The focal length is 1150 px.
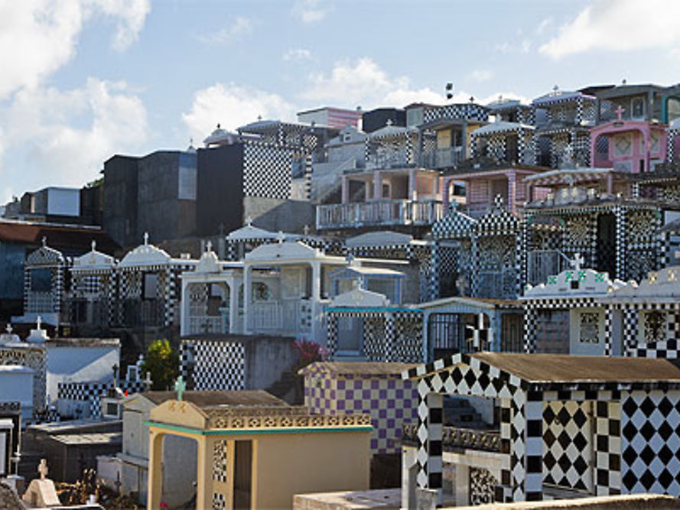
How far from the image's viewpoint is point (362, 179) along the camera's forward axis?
144 feet

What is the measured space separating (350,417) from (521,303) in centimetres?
904

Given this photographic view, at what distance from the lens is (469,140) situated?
4594 centimetres

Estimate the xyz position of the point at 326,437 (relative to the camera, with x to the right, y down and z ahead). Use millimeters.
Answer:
(-223, 3133, 19624)

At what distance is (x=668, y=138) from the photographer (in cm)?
3778

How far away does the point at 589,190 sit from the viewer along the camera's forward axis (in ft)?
108

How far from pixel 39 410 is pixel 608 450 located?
2035cm

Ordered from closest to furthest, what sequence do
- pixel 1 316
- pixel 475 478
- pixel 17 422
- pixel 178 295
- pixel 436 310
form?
pixel 475 478
pixel 17 422
pixel 436 310
pixel 178 295
pixel 1 316

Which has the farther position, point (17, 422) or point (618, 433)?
point (17, 422)

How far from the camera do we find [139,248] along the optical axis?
39.0m

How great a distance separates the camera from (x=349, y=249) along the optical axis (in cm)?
3769

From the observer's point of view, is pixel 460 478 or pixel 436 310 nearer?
pixel 460 478

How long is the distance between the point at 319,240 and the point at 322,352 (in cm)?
868

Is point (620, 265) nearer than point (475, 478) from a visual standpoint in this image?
No

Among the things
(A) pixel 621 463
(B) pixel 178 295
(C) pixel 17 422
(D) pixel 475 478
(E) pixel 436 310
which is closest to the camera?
(A) pixel 621 463

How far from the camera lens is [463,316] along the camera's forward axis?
29.5 metres

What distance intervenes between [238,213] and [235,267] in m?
10.8

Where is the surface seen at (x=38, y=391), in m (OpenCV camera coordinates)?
(-8.49, 3.83, 32.20)

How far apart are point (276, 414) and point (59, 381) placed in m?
14.4

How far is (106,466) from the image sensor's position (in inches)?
976

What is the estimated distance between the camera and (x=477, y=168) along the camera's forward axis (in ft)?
130

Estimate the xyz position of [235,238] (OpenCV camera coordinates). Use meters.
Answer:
(-3.64, -0.59, 40.04)

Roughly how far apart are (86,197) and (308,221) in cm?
1281
